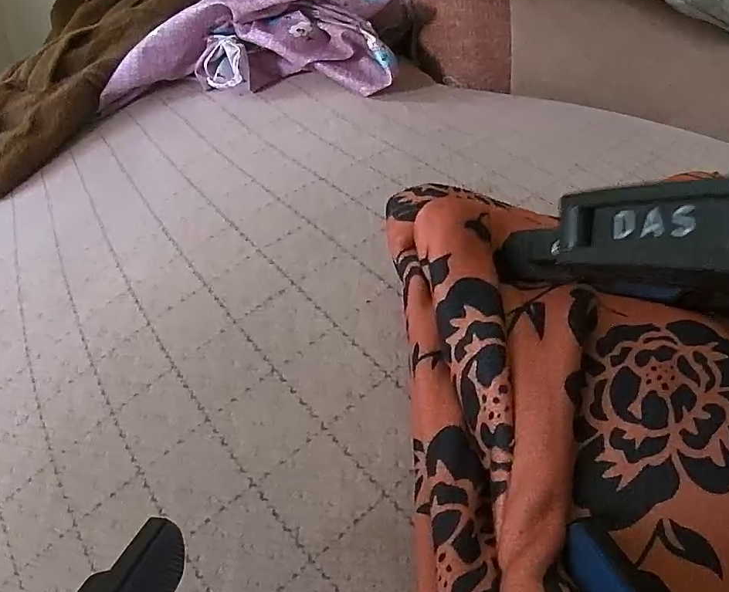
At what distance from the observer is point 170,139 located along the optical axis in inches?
14.79

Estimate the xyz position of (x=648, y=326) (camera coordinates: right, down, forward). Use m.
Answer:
(0.091, 0.006, 0.133)

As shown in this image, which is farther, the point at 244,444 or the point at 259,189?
the point at 259,189

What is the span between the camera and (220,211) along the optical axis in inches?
11.12

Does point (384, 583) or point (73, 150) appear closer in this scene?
point (384, 583)

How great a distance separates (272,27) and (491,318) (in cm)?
37.4

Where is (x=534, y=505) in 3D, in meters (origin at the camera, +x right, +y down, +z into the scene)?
(0.041, 0.048, 0.098)

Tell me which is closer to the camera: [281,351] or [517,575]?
[517,575]

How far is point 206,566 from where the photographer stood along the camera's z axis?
131mm

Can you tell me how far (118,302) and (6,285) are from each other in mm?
116

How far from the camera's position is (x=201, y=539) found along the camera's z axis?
13.8 centimetres

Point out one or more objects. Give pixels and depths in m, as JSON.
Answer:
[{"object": "pink pillow", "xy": [468, 28], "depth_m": 0.455}, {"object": "pink quilted bed", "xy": [136, 338], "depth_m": 0.209}, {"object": "purple flowered garment", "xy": [284, 28], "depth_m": 0.379}, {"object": "brown garment", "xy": [59, 75], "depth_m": 0.396}]

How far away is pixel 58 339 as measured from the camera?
21.3cm

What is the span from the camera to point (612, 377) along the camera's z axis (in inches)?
4.87

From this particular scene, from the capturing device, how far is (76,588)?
0.12m

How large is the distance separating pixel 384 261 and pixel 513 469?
0.15 m

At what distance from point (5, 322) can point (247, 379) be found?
178 millimetres

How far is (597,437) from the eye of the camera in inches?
4.52
